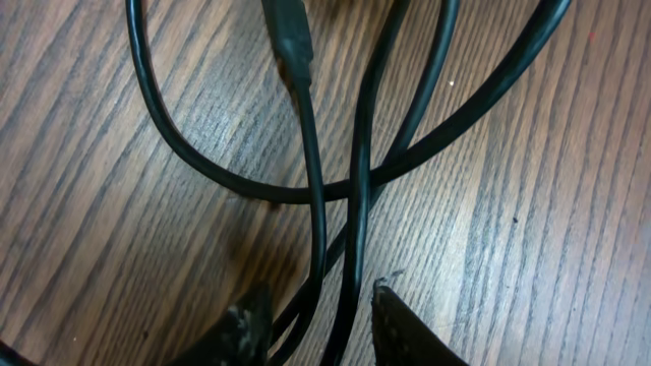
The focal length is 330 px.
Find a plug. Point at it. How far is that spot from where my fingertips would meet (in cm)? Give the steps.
Where the fingertips would meet: at (323, 300), depth ≈ 9.5 cm
Plug: at (295, 46), depth ≈ 11.3 cm
Forward = object depth − fingertip depth = 11.3 − 9.5 = 1.8 cm
Right of the fingertips ≈ -1.0 cm
Down from the fingertips ≈ -8.1 cm
Total distance = √(forward² + right² + down²) = √(1.8² + (-1.0)² + (-8.1)²) = 8.4 cm
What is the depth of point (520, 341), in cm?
13.8
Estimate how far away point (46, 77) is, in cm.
10.7
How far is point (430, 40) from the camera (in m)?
0.132
